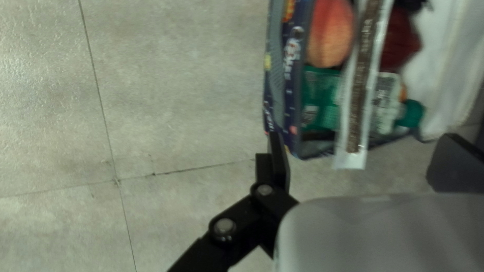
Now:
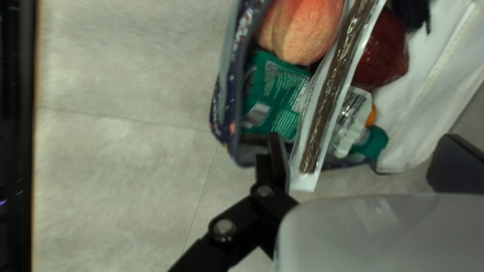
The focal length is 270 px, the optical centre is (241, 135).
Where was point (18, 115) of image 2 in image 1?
out of view
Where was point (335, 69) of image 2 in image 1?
moved
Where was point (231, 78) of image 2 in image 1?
moved
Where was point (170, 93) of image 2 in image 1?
[42, 160]
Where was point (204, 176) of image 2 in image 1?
[121, 222]
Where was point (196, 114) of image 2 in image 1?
[80, 171]
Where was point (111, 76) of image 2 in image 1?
out of view
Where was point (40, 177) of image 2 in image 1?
out of view
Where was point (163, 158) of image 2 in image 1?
[69, 217]
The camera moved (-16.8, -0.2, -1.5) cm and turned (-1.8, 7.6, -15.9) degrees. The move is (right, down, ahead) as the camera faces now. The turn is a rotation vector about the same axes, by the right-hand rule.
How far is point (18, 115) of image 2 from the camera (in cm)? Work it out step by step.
Match in image 1: out of view, so can't triangulate
Depth: about 23.1 cm
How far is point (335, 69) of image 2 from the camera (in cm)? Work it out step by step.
Match in image 1: it moved, so can't triangulate
Depth: about 16.0 cm
